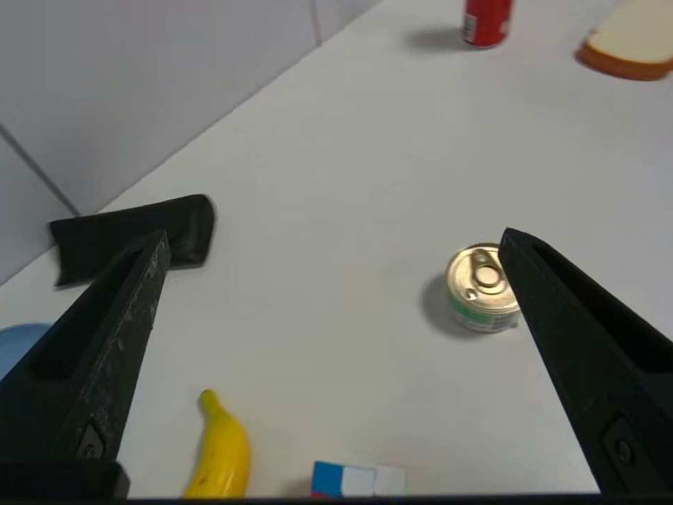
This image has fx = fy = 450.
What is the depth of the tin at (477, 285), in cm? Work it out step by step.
Actual size ~ 6.9 cm
Endpoints: (464, 248), (493, 332)
Size in pixels = sqrt((493 - 464)**2 + (332 - 248)**2) = 89 px
Depth = focal length * actual size / size in pixels = 450 * 6.9 / 89 = 34.9 cm
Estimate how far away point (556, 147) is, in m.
0.459
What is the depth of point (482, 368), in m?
0.346
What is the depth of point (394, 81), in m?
0.579
